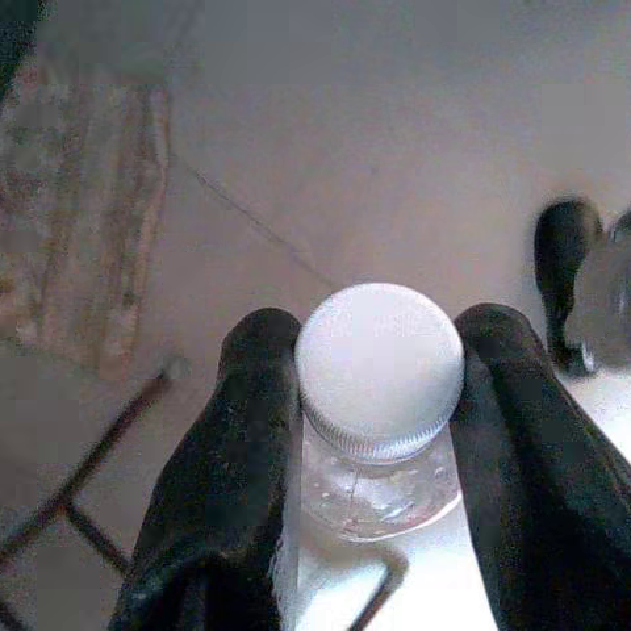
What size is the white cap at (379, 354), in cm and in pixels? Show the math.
True size ≈ 2.9 cm
Endpoints: (379, 284), (379, 462)
Size in pixels = 462 − 284 = 178 px
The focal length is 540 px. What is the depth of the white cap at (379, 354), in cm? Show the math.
Distance from the camera = focal length × true size ÷ size in pixels = 540 × 2.9 ÷ 178 = 8.8 cm
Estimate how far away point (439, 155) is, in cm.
60.6
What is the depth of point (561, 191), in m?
0.580
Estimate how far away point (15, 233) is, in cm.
78.4
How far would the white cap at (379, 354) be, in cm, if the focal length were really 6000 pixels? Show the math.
Distance from the camera = focal length × true size ÷ size in pixels = 6000 × 2.9 ÷ 178 = 97.8 cm
